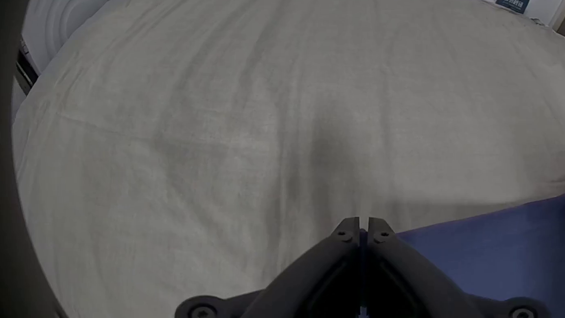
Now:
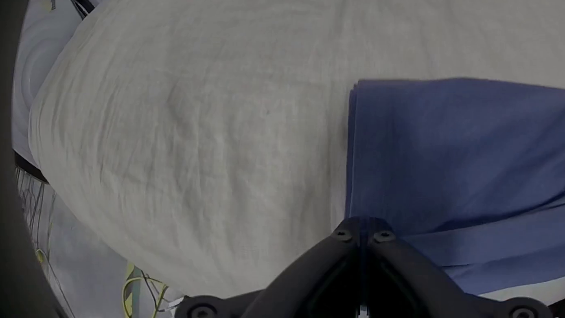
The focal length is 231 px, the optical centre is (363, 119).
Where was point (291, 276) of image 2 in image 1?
on the gripper
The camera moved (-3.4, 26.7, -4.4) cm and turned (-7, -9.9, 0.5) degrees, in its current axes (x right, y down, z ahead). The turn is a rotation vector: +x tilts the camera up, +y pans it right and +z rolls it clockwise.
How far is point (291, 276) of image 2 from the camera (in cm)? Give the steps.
Same point in image 1: it moves with the camera, so can't triangulate
Estimated depth: about 6.1 cm
